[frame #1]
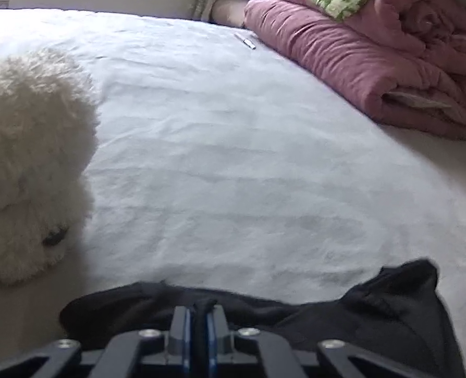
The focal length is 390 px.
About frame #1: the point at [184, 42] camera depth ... 832 mm
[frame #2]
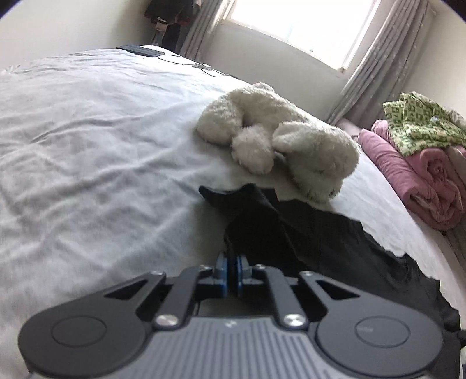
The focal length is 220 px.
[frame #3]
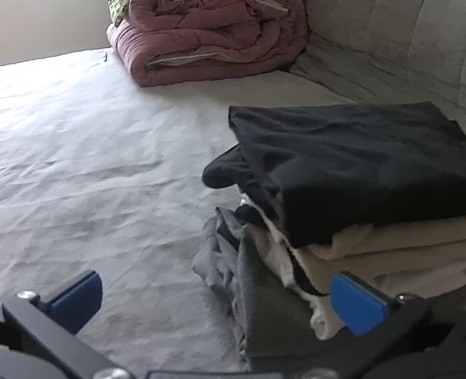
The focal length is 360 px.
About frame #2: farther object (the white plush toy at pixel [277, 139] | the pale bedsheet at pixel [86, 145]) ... The white plush toy
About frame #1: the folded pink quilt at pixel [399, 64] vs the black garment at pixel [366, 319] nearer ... The black garment
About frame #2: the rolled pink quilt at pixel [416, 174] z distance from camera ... 659 mm
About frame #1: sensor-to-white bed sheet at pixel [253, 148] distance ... 429 mm
